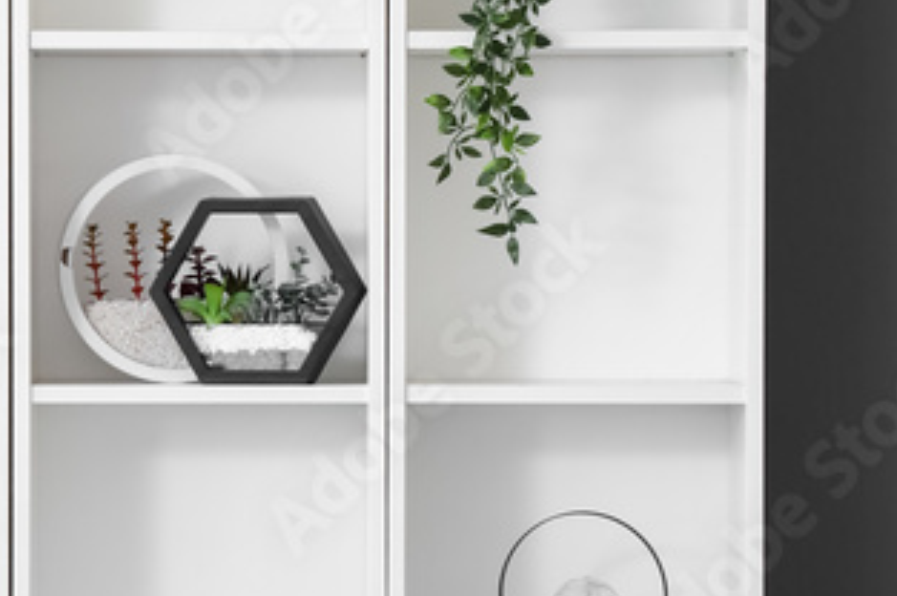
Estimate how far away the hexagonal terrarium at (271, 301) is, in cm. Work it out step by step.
Endpoints: (150, 289), (366, 289)
Real size ≈ 27.0 cm
Apparent size = 366 − 150 = 216 px
Focal length ≈ 2670 px
Distance = focal length × real size / apparent size = 2670 × 27.0 / 216 = 333.8 cm
